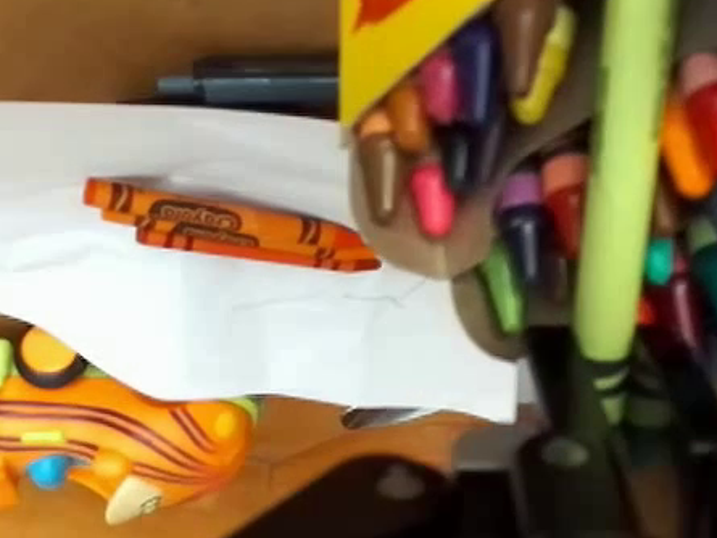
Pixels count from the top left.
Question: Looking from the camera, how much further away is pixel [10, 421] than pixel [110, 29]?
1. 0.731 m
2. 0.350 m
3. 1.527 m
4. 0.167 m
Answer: 4

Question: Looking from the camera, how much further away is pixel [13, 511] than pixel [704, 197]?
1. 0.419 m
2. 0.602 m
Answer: 1

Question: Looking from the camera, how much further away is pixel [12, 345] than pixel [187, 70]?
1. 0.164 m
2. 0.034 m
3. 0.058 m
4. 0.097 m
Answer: 1

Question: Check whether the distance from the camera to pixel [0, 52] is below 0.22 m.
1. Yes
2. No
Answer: 2

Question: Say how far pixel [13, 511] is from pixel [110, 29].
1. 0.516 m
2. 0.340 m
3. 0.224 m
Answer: 2

